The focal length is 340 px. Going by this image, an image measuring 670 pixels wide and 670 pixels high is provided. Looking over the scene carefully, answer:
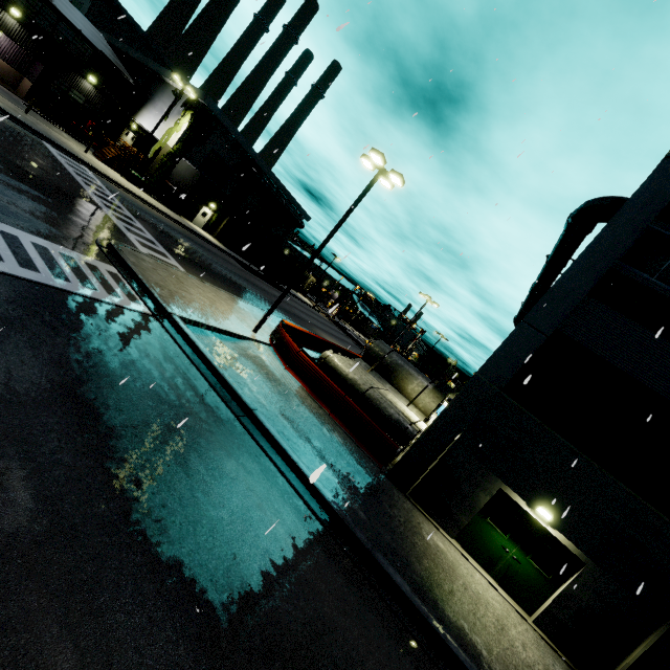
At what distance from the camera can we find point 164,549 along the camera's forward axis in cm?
458

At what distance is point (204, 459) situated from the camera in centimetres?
667

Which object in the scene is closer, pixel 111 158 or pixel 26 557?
pixel 26 557

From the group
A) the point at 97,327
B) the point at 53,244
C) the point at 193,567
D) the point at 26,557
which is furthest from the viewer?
the point at 53,244

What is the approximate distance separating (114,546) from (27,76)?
43.9 metres

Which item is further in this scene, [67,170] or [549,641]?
[67,170]

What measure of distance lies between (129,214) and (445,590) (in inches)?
960

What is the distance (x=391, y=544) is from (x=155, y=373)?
305 inches

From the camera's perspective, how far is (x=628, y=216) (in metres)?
11.4

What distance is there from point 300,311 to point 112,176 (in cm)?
2251

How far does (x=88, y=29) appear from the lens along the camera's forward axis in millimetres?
33219

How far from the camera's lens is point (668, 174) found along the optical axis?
11242 millimetres

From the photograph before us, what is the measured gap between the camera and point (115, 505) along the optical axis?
462 centimetres

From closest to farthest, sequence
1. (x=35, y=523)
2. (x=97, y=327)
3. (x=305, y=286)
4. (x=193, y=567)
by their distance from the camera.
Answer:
(x=35, y=523), (x=193, y=567), (x=97, y=327), (x=305, y=286)

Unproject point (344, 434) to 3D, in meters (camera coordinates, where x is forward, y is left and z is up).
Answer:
(13.39, -0.40, -4.00)

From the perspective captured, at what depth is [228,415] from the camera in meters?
8.73

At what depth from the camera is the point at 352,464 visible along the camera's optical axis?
11.7 metres

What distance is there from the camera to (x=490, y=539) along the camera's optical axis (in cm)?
1142

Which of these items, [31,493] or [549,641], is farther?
[549,641]

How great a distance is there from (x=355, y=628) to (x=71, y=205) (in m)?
17.9

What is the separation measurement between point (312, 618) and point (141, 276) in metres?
11.5

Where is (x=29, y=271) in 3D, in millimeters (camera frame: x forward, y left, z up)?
(7965, 7255, 1506)

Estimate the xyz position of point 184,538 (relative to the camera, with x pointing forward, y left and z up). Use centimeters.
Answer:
(492, 221, -299)
